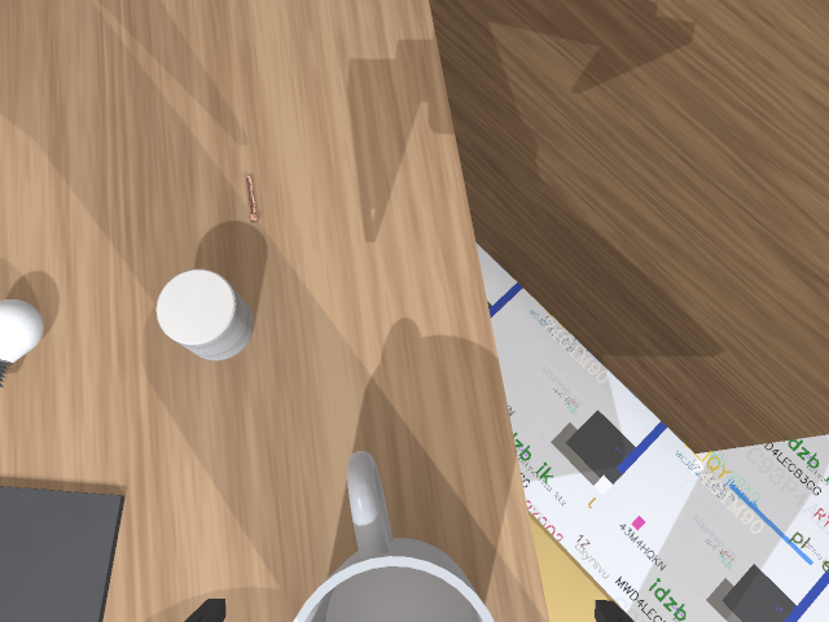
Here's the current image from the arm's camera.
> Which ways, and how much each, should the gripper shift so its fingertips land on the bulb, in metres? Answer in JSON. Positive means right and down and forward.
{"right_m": -0.179, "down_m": -0.045, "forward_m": 0.152}
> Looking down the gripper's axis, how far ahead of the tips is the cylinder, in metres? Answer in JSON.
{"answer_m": 0.139}
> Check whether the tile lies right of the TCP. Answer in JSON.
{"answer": false}
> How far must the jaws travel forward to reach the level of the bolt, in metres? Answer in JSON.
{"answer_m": 0.196}
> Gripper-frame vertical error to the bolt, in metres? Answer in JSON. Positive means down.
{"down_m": -0.106}
